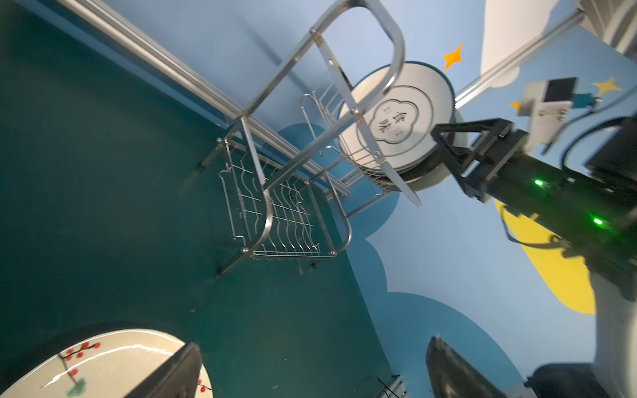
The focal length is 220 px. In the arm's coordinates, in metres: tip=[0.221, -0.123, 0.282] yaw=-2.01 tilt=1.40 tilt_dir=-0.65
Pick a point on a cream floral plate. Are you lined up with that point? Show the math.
Cream floral plate: pixel (103, 365)
Going straight down, the gripper lands: below the picture
Offset right in the picture ~ -0.020 m
Offset up in the picture ~ 0.041 m
Picture right, in the arm's axes = (cos(yaw), sin(yaw)) = (cos(-2.01), sin(-2.01)) = (-0.425, -0.905)
Picture up, in the arm's axes = (-sin(yaw), cos(yaw)) = (0.905, -0.425)
Move = offset right * picture right + offset up * picture up = -0.020 * (-0.425, -0.905) + 0.041 * (0.905, -0.425) = (0.046, 0.001) m
Goal = tip + move = (0.221, -0.123) + (0.046, 0.001) = (0.267, -0.122) m
Length of the move = sqrt(0.046**2 + 0.001**2) = 0.046 m
Lined up (within 0.02 m)? 0.046 >= 0.02, so no
